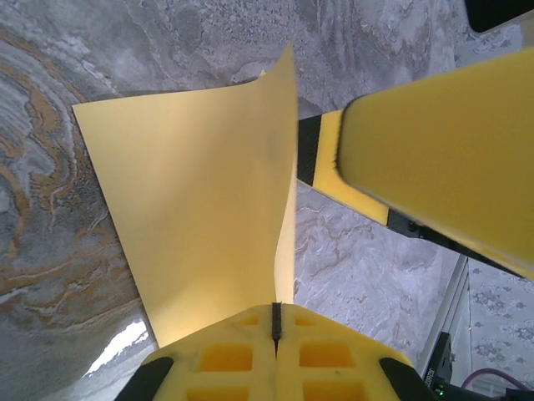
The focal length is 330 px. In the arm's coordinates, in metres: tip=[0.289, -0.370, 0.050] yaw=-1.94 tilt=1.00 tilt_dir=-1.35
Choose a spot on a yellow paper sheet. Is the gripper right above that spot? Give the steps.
Yellow paper sheet: pixel (195, 166)
Where the gripper would land: (196, 303)
Error right in the picture ≈ -0.003 m
Error up in the picture ≈ 0.048 m
Picture right, in the arm's axes = (cos(yaw), sin(yaw)) = (cos(-1.94), sin(-1.94)) = (-0.361, -0.933)
Picture up, in the arm's axes = (-sin(yaw), cos(yaw)) = (0.933, -0.361)
Move = error right × picture right + error up × picture up = -0.003 × (-0.361, -0.933) + 0.048 × (0.933, -0.361) = (0.046, -0.015) m
Target = tip + move = (0.289, -0.370) + (0.046, -0.015) = (0.335, -0.385) m
Distance to move = √(0.046² + (-0.015)²) = 0.048 m
Lined up (within 0.02 m)? 0.048 ≥ 0.02, so no
